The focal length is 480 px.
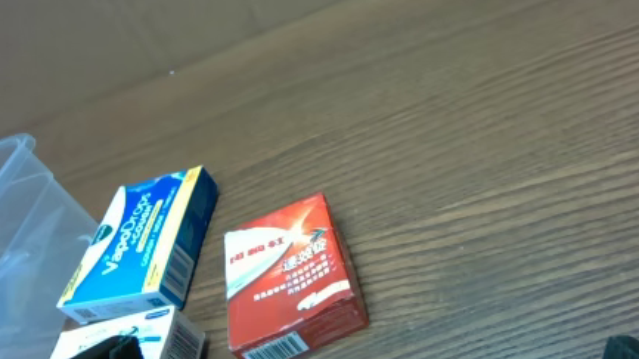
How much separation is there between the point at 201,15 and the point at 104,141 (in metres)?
0.190

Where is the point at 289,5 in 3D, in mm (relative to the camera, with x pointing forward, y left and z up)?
(594, 34, 213)

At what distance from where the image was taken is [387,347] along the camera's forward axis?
0.813 ft

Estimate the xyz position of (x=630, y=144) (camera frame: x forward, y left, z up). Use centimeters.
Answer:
(27.4, -19.0, 2.2)

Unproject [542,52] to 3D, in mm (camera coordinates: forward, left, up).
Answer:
(366, -177, 101)

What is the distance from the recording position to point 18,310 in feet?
1.041

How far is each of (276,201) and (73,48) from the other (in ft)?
1.376

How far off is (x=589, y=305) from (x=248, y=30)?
516mm

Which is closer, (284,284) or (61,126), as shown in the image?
(284,284)

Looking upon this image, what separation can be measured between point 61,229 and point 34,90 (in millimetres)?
382

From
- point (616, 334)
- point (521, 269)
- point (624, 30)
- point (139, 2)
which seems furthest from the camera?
point (139, 2)

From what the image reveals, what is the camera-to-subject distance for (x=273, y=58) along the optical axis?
538 millimetres

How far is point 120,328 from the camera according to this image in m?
0.280

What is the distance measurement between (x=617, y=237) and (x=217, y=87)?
1.379ft

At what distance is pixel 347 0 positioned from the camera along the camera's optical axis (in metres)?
0.574

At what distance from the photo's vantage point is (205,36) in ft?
2.032

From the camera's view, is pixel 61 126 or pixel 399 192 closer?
pixel 399 192

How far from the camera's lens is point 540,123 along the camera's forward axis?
0.315m

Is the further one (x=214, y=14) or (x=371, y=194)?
(x=214, y=14)

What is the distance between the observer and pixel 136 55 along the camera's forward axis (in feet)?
2.082

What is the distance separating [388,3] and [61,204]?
37.5 centimetres

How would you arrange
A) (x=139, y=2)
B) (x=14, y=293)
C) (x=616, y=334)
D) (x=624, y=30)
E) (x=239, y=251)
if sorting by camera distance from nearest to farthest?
(x=616, y=334)
(x=239, y=251)
(x=14, y=293)
(x=624, y=30)
(x=139, y=2)

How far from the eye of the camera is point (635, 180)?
256mm
